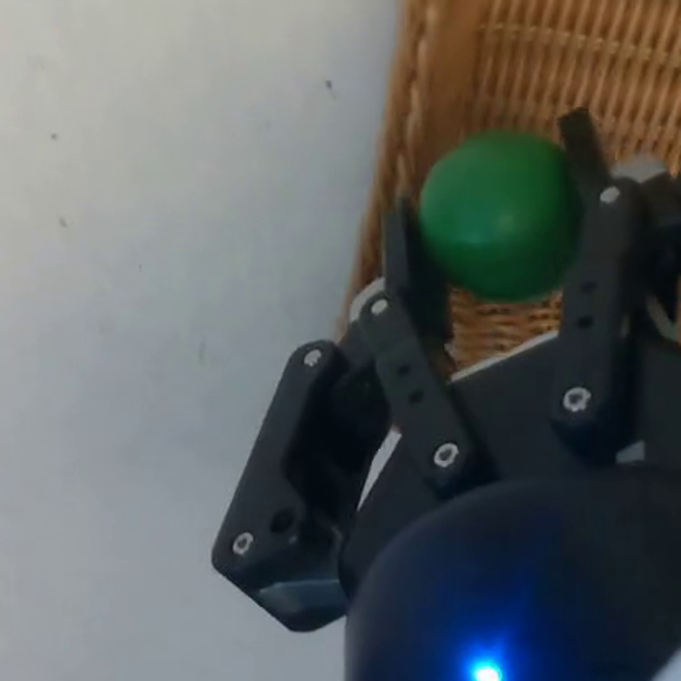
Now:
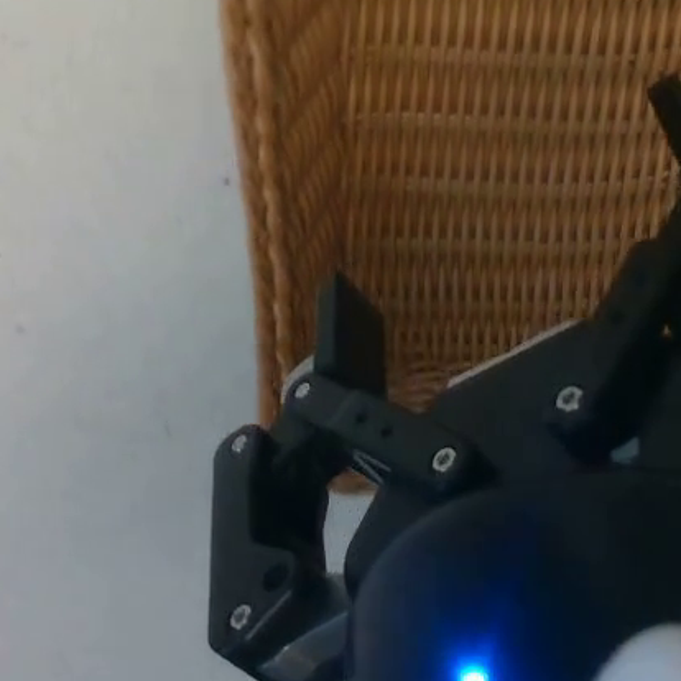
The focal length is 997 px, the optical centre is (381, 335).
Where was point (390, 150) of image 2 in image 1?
[523, 70]
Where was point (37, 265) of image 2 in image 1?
[96, 153]
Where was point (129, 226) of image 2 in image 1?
[209, 121]
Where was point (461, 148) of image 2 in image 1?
[598, 77]
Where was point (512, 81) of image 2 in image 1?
[672, 9]
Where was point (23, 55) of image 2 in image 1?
out of view
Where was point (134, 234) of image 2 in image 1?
[212, 131]
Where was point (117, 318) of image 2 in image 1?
[173, 222]
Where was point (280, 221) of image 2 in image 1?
[421, 128]
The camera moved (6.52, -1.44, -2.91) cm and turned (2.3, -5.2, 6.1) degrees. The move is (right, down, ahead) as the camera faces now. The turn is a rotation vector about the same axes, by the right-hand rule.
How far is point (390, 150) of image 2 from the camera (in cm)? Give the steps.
In image 1: (523, 70)
Lens distortion: small
Without the rotation = (523, 70) rotated by (-2.3, 5.2, -6.1) degrees = (587, 90)
Shift in x = 587 − 390 = 197 px
Pixels from centre = 587 − 381 = 206 px
Depth = (focal length × move right − pixels from centre × move ahead) / shift = (997 × 6.52 − 206 × (-2.91)) / 197 = (6500.44 − (-599.46)) / 197 = 7099.9 / 197 = 36.0 cm
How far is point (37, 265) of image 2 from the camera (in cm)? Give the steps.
In image 1: (96, 153)
Lens distortion: small
Without the rotation = (96, 153) rotated by (-2.3, 5.2, -6.1) degrees = (178, 223)
Shift in x = 178 − 37 = 141 px
Pixels from centre = 178 − 381 = -203 px
Depth = (focal length × move right − pixels from centre × move ahead) / shift = (997 × 6.52 − (-203) × (-2.91)) / 141 = (6500.44 − 590.73) / 141 = 5909.71 / 141 = 41.9 cm
